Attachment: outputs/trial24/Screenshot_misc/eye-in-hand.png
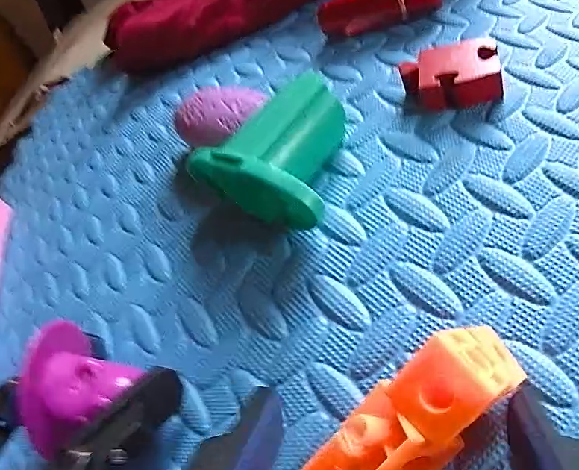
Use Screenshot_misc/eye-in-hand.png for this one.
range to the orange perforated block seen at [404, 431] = 4 inches
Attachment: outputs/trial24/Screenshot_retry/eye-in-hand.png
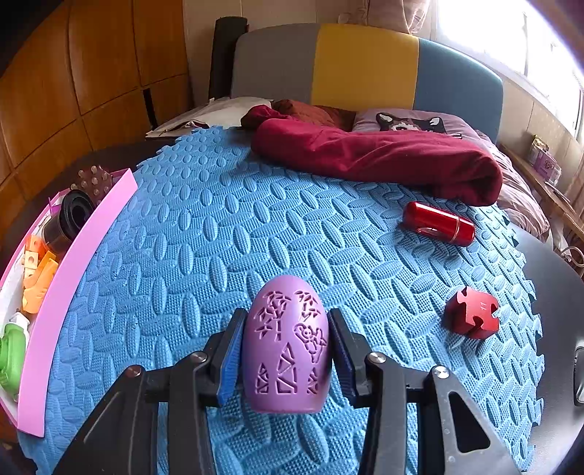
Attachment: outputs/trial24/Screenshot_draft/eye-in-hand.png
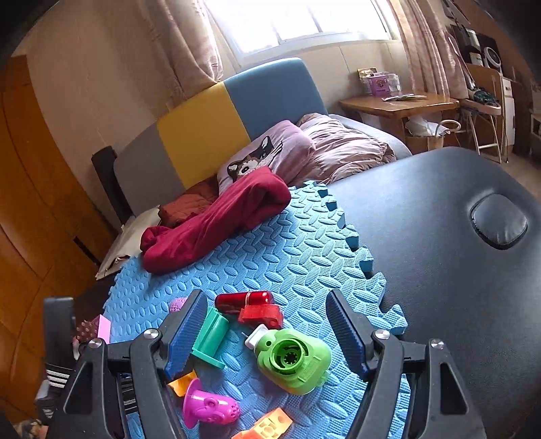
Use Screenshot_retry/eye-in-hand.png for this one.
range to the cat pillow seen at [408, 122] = 19 inches
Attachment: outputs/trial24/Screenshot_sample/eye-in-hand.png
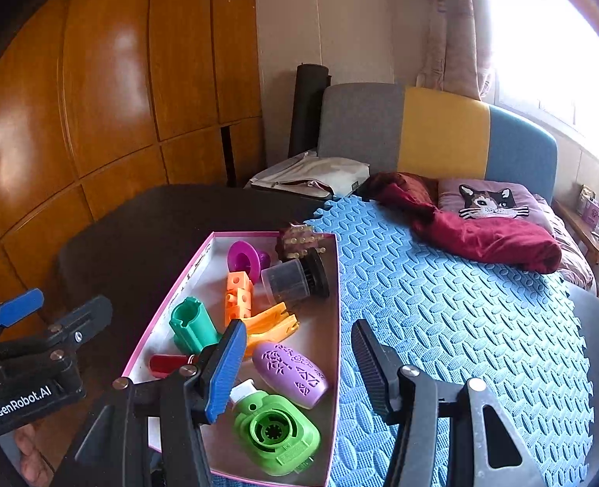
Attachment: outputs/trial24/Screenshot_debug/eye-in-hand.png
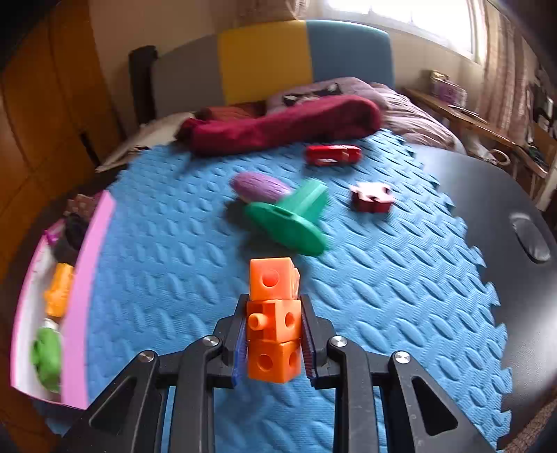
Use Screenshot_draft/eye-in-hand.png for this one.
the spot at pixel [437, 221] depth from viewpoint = 9 inches
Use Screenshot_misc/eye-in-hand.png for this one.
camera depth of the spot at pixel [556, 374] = 5 inches
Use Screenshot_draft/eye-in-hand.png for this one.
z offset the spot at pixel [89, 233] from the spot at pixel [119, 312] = 28 inches
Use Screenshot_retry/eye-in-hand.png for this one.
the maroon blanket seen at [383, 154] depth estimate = 8 inches
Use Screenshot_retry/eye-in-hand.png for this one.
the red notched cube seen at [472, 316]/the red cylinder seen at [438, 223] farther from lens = the red cylinder
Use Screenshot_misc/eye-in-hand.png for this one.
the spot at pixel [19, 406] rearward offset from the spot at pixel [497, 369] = 2 inches
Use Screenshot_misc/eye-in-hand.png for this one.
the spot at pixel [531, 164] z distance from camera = 6 inches
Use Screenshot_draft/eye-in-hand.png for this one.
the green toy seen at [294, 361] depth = 6 inches
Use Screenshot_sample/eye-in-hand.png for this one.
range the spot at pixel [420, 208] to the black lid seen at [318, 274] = 11 inches
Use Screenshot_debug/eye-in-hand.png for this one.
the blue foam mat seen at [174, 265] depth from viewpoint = 7 inches
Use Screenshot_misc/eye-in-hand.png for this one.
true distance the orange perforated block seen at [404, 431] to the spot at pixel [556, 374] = 2 inches
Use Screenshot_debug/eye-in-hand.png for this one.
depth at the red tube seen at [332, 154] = 10 inches
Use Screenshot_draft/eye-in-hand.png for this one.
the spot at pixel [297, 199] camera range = 15 inches
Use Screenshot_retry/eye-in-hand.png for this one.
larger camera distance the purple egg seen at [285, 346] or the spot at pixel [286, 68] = the spot at pixel [286, 68]
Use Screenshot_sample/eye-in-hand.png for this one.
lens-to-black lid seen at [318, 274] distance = 9 inches
